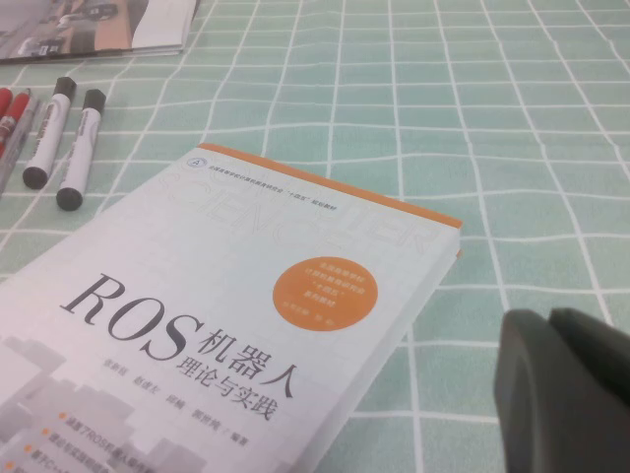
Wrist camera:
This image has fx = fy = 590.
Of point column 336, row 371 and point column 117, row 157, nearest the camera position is point column 336, row 371.
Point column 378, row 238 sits 32.8 centimetres from the camera.
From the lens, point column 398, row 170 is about 40.5 centimetres away.
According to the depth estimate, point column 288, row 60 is 55.5 centimetres from the camera.
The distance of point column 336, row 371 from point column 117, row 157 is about 26.6 centimetres.
